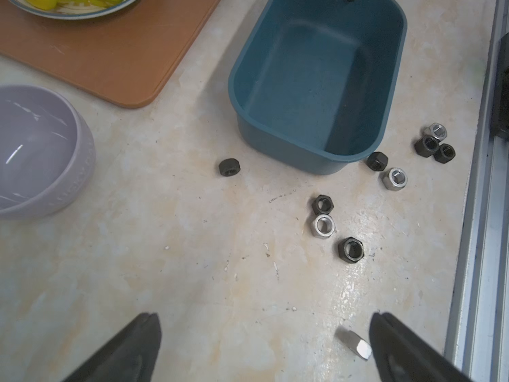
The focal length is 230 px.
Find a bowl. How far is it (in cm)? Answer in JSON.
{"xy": [10, 152], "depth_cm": 21.8}
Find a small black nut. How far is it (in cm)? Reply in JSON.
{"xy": [378, 159], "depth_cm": 27.2}
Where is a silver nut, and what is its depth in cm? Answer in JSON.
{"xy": [394, 181], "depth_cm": 28.2}
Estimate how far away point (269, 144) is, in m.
0.241
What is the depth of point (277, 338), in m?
0.218
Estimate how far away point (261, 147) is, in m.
0.258
